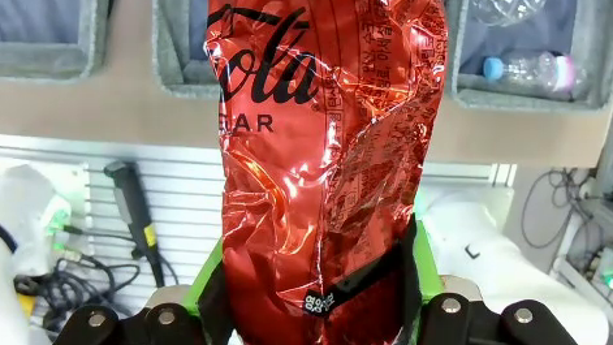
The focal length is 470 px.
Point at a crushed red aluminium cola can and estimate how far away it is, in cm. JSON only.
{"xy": [327, 30], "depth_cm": 9.5}
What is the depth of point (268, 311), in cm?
11.6
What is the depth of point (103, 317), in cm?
10.2
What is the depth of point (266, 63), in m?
0.099
